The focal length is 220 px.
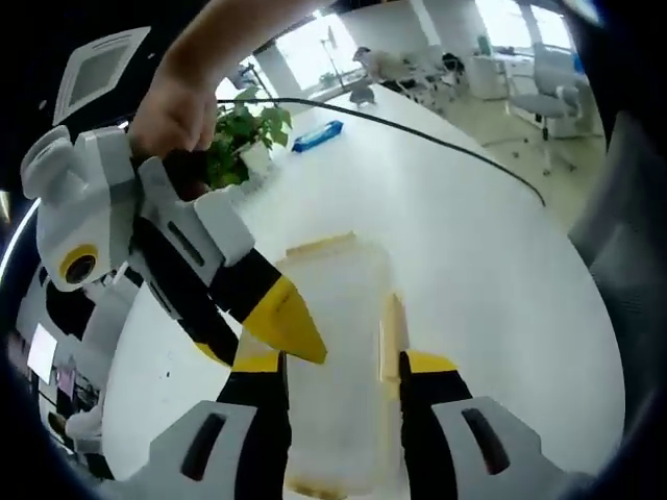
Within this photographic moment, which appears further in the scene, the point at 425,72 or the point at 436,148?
the point at 425,72

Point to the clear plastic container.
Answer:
[339, 344]

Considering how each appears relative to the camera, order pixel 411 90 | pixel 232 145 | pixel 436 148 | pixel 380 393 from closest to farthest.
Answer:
pixel 380 393 < pixel 436 148 < pixel 232 145 < pixel 411 90

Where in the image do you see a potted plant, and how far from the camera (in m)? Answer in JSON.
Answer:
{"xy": [245, 135], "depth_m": 0.493}

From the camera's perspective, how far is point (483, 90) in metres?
2.04

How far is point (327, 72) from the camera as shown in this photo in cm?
261.7

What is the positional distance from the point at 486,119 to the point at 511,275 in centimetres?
282.1

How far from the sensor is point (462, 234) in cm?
21.2

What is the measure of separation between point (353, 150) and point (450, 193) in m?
0.29

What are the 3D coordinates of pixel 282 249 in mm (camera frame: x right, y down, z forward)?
(-87, 0, 327)

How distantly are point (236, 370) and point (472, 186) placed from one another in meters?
0.31

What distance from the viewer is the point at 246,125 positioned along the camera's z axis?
48.0 cm

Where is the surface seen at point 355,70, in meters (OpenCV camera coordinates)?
(0.213, -2.487, 2.317)

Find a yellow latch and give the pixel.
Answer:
(391,330)

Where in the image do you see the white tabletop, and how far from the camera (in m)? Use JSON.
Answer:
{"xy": [490, 240], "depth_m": 0.191}

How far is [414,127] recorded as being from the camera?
44.8 centimetres

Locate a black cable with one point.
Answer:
[437,141]

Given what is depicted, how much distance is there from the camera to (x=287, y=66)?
264.0 centimetres

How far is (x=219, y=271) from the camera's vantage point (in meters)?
0.09

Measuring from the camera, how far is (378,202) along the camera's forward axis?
0.31 metres

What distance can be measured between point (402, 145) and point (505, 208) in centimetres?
26.6

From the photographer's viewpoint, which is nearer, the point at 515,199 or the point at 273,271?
the point at 273,271
